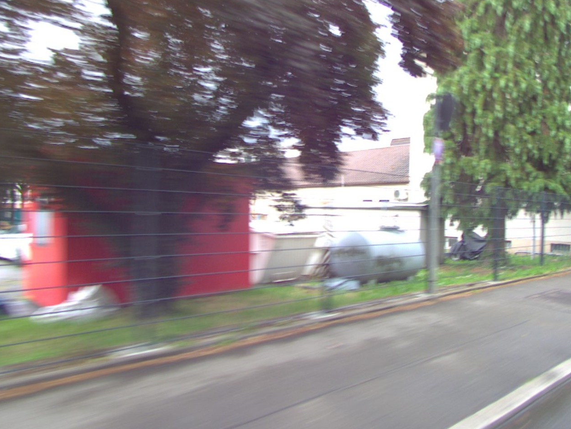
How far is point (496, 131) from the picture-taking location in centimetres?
1248

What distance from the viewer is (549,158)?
39.6 ft

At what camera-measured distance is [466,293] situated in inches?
307

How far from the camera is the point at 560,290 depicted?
839 centimetres

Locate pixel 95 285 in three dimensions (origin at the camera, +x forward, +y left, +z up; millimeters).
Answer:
(7158, 3065, -1106)

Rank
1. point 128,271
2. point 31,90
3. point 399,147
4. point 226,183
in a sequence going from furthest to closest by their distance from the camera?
point 399,147
point 226,183
point 128,271
point 31,90

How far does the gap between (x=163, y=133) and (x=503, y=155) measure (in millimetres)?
11128

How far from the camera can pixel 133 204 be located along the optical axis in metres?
5.82

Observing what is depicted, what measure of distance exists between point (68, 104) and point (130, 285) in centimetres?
260

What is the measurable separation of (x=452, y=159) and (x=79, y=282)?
999cm

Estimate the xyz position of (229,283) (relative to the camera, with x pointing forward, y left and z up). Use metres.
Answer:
(9.51, 1.19, -1.41)

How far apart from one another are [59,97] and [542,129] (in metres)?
11.7

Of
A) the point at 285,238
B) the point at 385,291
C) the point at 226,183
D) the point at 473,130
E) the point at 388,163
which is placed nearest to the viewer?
the point at 226,183

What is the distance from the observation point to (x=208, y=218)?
7.77 metres

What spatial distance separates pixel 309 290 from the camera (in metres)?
9.75

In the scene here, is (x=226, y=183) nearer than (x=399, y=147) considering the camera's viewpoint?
Yes

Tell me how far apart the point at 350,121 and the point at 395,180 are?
60.0 feet

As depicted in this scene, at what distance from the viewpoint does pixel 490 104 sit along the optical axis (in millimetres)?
12436

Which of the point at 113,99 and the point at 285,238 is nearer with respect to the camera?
the point at 113,99

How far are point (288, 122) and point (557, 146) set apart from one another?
945 centimetres

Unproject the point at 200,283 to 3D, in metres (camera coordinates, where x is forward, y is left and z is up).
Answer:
(8.99, 1.72, -1.34)

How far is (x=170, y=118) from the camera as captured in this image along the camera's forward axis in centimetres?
519

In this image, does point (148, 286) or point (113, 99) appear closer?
point (113, 99)
